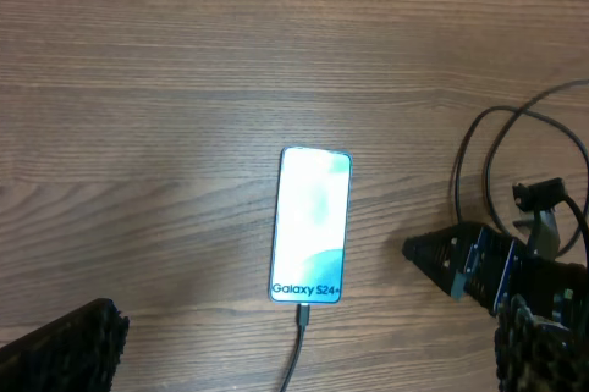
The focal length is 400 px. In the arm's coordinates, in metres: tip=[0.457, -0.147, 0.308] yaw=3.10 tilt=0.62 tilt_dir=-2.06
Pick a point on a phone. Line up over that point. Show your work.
Phone: at (315, 174)
Where the gripper would land: (220, 242)
Gap right in the picture: about 0.095 m
Gap up in the picture: about 0.072 m
Picture right, in the arm's axes = (cos(yaw), sin(yaw)) = (cos(3.10), sin(3.10)) = (-0.999, 0.042)
Picture up, in the arm's axes = (-sin(yaw), cos(yaw)) = (-0.042, -0.999)
Move = gap right * picture right + gap up * picture up = 0.095 * (-0.999, 0.042) + 0.072 * (-0.042, -0.999) = (-0.098, -0.068) m
New position = tip + move = (0.457, -0.147) + (-0.098, -0.068) = (0.359, -0.215) m
Distance to move = sqrt((-0.098)^2 + (-0.068)^2) = 0.119 m
Lined up to begin with (within 0.02 m)? 0.119 >= 0.02, so no
